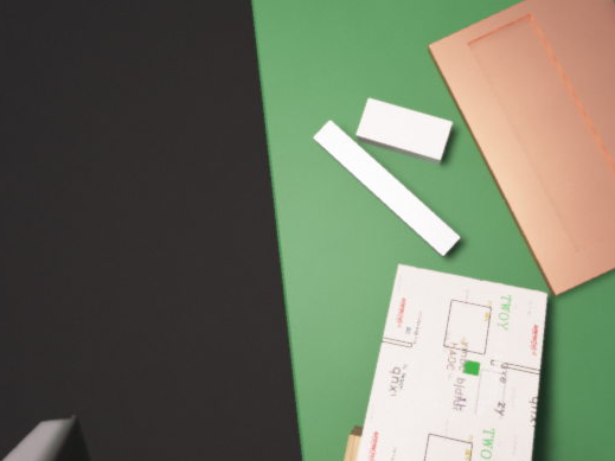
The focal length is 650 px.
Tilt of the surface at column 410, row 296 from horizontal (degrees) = 19°
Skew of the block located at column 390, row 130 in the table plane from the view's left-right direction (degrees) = 19°
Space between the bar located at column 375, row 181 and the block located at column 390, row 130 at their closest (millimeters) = 4 mm
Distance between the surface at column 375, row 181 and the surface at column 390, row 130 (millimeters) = 34 mm
